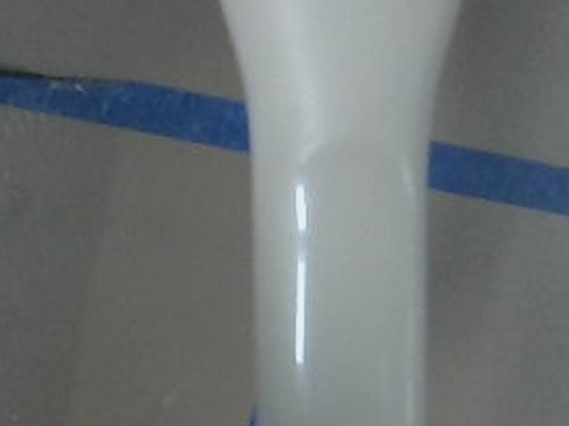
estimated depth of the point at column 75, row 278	19.6 cm
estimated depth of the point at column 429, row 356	20.9 cm
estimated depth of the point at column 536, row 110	18.6 cm
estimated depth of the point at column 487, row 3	17.7 cm
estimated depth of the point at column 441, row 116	18.5 cm
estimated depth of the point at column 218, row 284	19.9 cm
